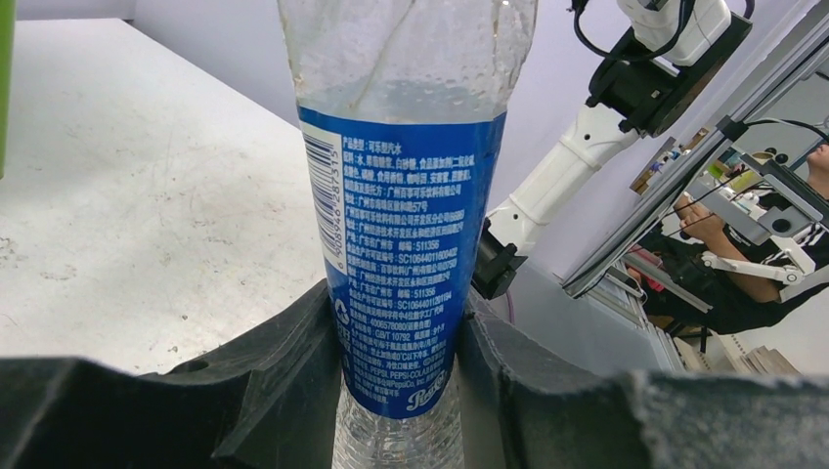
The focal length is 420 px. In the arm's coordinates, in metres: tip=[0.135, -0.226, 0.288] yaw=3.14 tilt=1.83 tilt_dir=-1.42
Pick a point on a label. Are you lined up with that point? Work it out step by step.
Label: at (401, 176)
Going straight down, the gripper lands: below the image
Offset right in the image ≈ -0.028 m
Offset up in the image ≈ -0.044 m (as if seen from straight overhead; perspective puts the point's pixel above the landing spot)
Image right, in the arm's axes = (cos(yaw), sin(yaw)) = (cos(3.14), sin(3.14)) = (-1.000, 0.002)
Image up, in the arm's axes = (-sin(yaw), cos(yaw)) = (-0.002, -1.000)
Move = offset right · image right + offset up · image up = -0.028 · (-1.000, 0.002) + (-0.044) · (-0.002, -1.000) = (0.028, 0.044) m
Target = tip + move = (0.135, -0.226) + (0.028, 0.044) = (0.163, -0.182) m
Length of the move = √(0.028² + 0.044²) = 0.052 m
Lined up (within 0.02 m)? 0.052 ≥ 0.02, so no
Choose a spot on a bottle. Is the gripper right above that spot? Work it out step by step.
Bottle: at (404, 63)
Going straight down, the gripper lands: below the image
Offset right in the image ≈ -0.037 m
Offset up in the image ≈ -0.044 m (as if seen from straight overhead; perspective puts the point's pixel above the landing spot)
Image right, in the arm's axes = (cos(yaw), sin(yaw)) = (cos(3.14), sin(3.14)) = (-1.000, 0.002)
Image up, in the arm's axes = (-sin(yaw), cos(yaw)) = (-0.002, -1.000)
Move = offset right · image right + offset up · image up = -0.037 · (-1.000, 0.002) + (-0.044) · (-0.002, -1.000) = (0.037, 0.044) m
Target = tip + move = (0.135, -0.226) + (0.037, 0.044) = (0.172, -0.182) m
Length of the move = √(0.037² + 0.044²) = 0.057 m
Lined up (within 0.02 m)? 0.057 ≥ 0.02, so no
